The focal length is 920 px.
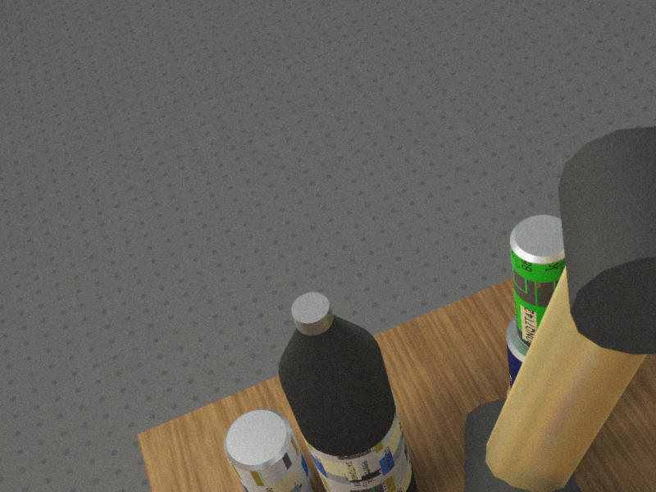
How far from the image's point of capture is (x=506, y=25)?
2686 mm

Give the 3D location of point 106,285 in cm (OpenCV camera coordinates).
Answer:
(-55.9, 10.0, 231.3)

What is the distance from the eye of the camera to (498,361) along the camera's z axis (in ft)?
3.307

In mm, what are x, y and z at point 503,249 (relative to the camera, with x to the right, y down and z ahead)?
(408, 9, 2139)

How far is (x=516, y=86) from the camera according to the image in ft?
8.214

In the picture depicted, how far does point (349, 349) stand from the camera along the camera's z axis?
2.390ft

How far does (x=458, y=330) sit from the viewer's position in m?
1.044

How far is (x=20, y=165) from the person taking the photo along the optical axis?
270.2 cm

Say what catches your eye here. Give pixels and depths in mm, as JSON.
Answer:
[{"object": "bottle", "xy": [343, 402], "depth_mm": 734}, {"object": "can", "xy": [266, 453], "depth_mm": 848}]

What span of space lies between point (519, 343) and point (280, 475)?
25.4 centimetres

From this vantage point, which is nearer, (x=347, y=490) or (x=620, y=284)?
(x=620, y=284)

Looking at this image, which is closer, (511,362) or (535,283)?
(535,283)

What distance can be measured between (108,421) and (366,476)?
1334 mm

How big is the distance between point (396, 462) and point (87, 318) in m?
1.556

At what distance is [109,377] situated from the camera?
2.118 metres

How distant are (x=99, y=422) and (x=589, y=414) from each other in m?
1.585

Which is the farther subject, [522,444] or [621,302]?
[522,444]

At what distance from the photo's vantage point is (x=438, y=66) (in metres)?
2.624
